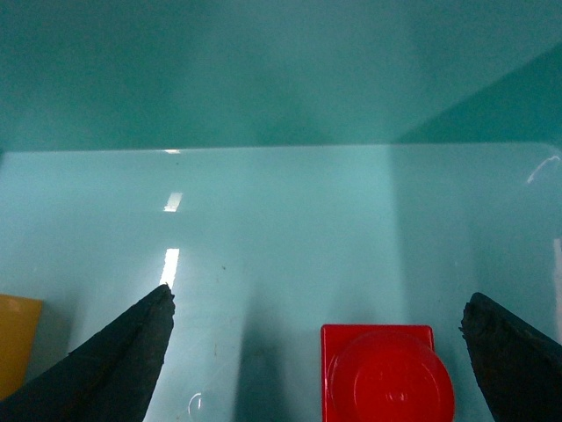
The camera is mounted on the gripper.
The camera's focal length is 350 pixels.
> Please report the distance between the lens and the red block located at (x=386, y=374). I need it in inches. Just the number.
3.2
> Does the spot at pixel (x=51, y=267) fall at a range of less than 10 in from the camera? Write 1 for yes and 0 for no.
1
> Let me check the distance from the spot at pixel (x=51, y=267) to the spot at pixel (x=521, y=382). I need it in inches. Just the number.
6.8
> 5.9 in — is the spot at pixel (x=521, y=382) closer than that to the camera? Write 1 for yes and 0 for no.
1
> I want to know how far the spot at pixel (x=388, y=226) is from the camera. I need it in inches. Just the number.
5.9
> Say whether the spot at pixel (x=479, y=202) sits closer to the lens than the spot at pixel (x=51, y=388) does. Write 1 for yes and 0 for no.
0
